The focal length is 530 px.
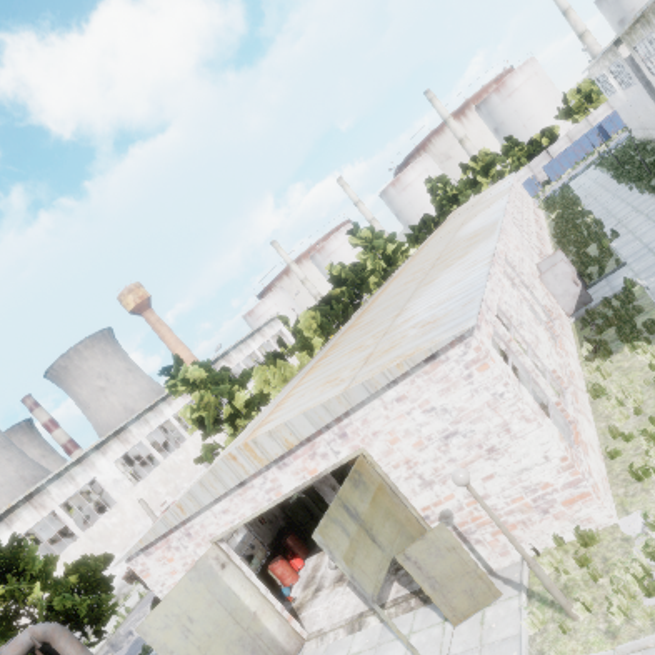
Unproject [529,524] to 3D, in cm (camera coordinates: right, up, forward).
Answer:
(427, -420, 1095)

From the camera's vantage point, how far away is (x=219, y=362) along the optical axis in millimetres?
58514

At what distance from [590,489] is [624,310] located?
10721mm

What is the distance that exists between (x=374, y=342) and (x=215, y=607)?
8.13 m

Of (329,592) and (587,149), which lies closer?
(329,592)

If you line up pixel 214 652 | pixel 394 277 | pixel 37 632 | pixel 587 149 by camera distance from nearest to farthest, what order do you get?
pixel 214 652, pixel 37 632, pixel 394 277, pixel 587 149

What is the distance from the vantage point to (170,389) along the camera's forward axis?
92.2 ft

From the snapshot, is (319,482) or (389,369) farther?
(319,482)

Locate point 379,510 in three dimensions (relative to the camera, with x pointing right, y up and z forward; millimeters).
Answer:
(1104, -3950, 11070)

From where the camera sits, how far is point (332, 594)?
15.6m

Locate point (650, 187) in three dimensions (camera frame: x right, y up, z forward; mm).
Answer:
(18127, 7677, 30677)

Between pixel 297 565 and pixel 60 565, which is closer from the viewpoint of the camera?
pixel 297 565

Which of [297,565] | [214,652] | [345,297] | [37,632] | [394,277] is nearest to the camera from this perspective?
[214,652]

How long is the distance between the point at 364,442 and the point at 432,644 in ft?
14.9

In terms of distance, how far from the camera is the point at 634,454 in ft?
38.8

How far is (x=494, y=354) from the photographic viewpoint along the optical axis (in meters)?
10.6

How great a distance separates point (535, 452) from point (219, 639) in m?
9.29

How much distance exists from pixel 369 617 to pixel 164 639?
5.14 m

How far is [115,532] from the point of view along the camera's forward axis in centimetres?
3833

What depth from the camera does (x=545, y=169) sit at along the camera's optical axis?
6996cm

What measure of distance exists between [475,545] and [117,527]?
34612 millimetres

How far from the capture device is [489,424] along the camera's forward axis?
10.6 meters

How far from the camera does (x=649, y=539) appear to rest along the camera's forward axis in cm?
877
